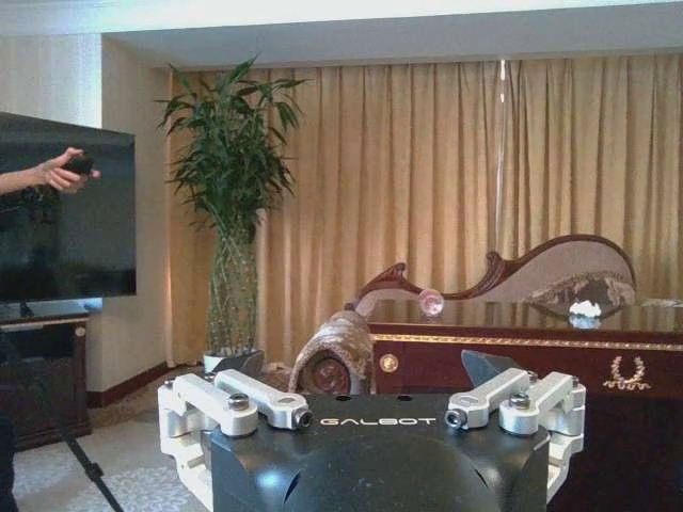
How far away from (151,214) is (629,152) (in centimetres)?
345.6

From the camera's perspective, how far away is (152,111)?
3046mm

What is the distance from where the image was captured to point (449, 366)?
1.003 meters

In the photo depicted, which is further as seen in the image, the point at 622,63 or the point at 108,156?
the point at 622,63

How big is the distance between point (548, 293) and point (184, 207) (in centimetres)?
260.9

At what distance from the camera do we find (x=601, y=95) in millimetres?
2959

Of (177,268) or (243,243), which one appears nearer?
(243,243)

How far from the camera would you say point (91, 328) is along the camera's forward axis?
253.7 cm

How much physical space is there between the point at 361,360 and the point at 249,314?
1150 millimetres

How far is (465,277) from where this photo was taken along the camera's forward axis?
10.055 ft

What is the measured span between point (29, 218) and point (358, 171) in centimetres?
203.2

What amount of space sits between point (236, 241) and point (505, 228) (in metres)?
1.876

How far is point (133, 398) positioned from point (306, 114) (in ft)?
7.589

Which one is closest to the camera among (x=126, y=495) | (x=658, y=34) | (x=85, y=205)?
(x=126, y=495)

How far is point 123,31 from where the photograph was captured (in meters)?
2.508

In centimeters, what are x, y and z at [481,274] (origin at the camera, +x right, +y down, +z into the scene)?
(99.1, 9.8, 301.3)

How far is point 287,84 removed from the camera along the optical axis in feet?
8.570

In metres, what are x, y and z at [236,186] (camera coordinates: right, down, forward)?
(-0.630, -0.440, 2.463)

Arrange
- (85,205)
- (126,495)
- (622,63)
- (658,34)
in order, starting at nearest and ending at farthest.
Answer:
1. (126,495)
2. (85,205)
3. (658,34)
4. (622,63)

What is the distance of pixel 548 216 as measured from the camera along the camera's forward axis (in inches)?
118.87

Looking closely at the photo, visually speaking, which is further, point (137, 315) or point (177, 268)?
point (177, 268)

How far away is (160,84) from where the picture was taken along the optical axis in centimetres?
315.2

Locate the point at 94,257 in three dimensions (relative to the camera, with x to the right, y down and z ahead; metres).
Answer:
(-1.370, -0.019, 2.292)
